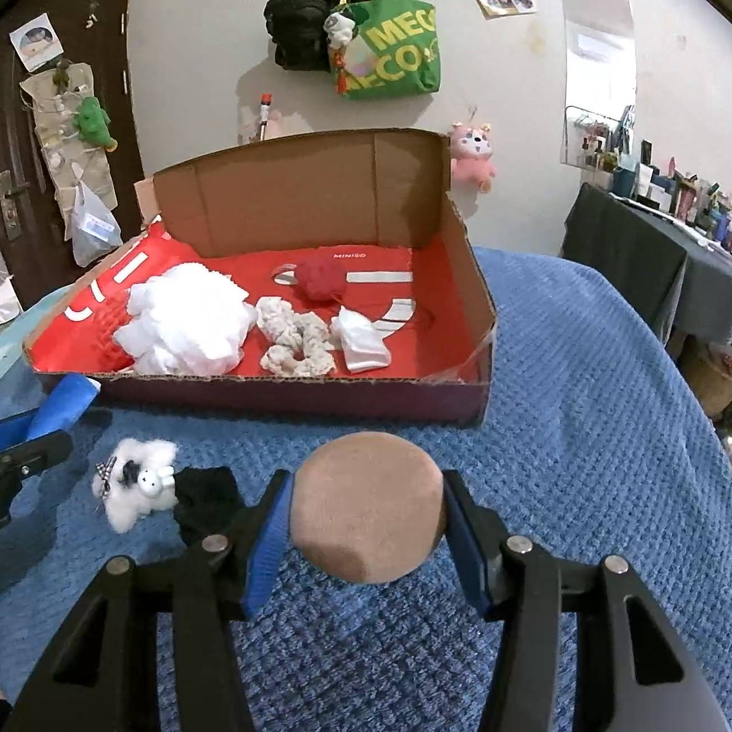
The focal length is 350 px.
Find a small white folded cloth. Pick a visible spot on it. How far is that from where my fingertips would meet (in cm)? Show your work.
Where the fingertips would meet: at (368, 485), depth ≈ 12.9 cm
Small white folded cloth: at (362, 341), depth ≈ 21.4 cm
Ahead = object depth − fingertip depth = 21.4 − 12.9 = 8.5 cm
Right of the fingertips ≈ -0.3 cm
Down from the fingertips ≈ -6.7 cm
Total distance = √(ahead² + right² + down²) = √(8.5² + (-0.3)² + (-6.7)²) = 10.8 cm
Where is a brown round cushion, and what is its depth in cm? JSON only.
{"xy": [370, 507], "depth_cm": 10.5}
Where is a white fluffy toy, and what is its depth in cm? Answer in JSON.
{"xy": [139, 485], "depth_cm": 14.8}
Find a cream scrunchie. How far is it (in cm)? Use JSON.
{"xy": [294, 338], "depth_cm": 21.4}
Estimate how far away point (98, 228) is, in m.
0.85
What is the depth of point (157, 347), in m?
0.18
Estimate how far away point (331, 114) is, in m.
0.91
